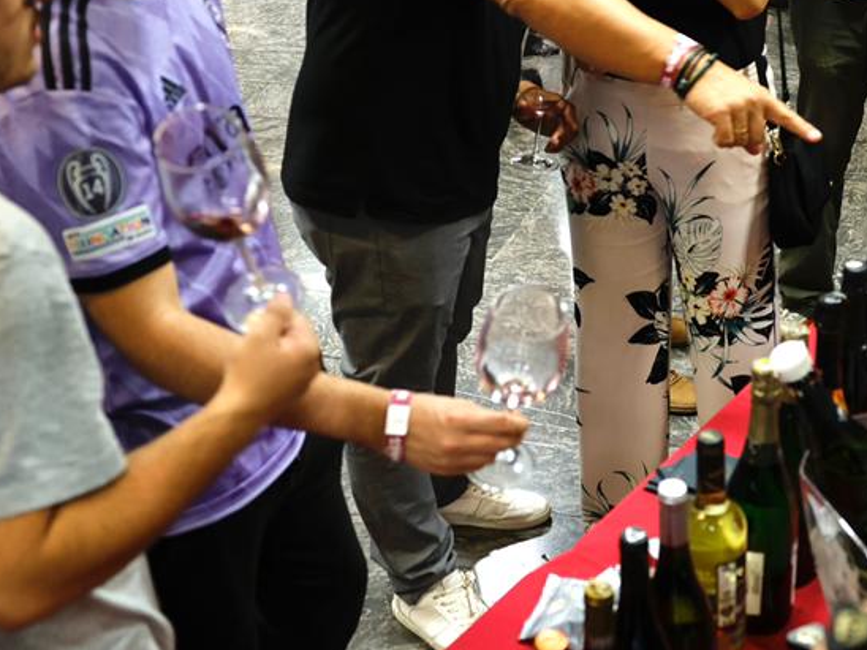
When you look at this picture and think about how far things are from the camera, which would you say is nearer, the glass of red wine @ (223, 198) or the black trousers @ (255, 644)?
glass of red wine

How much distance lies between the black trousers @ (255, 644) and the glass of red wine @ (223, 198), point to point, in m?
0.68

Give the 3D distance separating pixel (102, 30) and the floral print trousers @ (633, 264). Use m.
1.10

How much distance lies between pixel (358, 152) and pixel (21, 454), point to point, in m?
1.13

